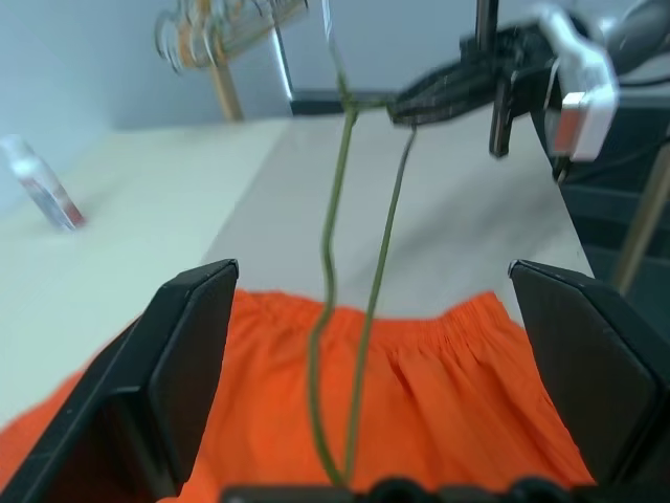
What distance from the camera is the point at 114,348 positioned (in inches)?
2.58

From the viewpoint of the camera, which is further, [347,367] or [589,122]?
[347,367]

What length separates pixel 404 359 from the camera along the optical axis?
29.2 centimetres

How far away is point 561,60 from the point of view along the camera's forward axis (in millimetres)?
230

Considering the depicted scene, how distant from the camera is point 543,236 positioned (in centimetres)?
39.1

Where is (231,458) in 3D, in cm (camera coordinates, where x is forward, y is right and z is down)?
(26.0, -6.5, 13.3)

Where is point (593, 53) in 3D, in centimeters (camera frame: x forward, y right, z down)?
(21.7, 13.9, -10.6)

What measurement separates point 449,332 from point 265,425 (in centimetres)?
14.6

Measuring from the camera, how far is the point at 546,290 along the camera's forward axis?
89 mm

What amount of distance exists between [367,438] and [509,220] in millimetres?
268

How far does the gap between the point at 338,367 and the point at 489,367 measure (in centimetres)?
10.3

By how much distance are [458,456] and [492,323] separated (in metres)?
0.098

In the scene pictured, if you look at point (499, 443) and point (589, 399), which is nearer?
point (589, 399)

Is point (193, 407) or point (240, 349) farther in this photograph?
point (240, 349)

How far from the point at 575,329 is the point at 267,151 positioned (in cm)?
61.4

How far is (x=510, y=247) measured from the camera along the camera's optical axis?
386mm

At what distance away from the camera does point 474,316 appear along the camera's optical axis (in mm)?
298

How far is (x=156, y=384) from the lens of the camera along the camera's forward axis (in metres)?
0.061

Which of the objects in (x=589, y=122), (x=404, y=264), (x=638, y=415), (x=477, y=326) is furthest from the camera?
(x=404, y=264)

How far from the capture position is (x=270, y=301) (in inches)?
14.11

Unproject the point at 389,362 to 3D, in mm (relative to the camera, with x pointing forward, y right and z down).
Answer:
(298, 41, 81)

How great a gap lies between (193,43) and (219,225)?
0.295 m

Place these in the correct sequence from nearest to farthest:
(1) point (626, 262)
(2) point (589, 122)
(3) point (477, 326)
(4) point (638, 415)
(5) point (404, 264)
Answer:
(4) point (638, 415) → (2) point (589, 122) → (3) point (477, 326) → (5) point (404, 264) → (1) point (626, 262)
